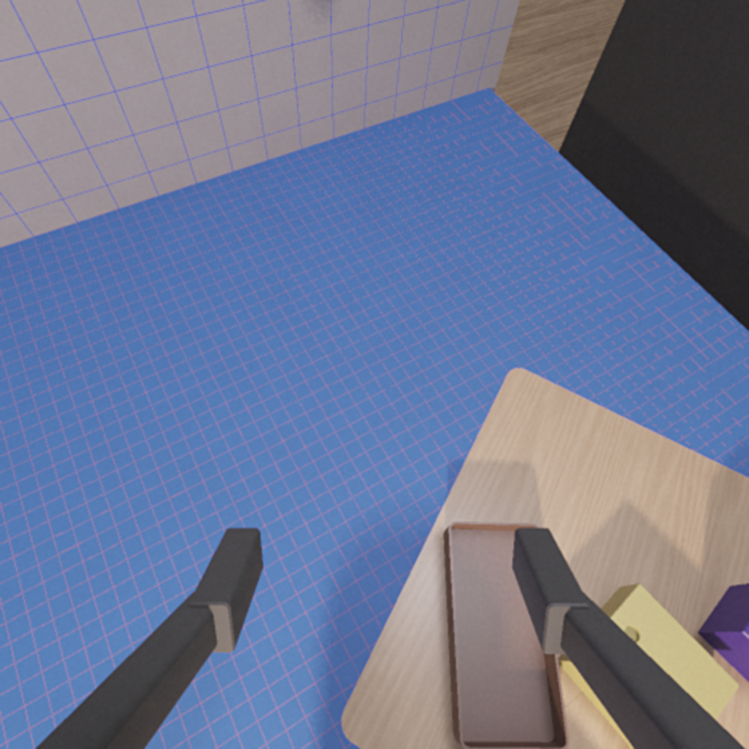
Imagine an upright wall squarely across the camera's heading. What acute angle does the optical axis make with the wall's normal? approximately 62 degrees
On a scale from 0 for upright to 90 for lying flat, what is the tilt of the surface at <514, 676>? approximately 90 degrees
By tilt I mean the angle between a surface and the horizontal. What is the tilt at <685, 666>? approximately 0 degrees
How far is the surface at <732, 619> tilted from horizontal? approximately 90 degrees
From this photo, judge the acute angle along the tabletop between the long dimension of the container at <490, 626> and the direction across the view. approximately 89 degrees
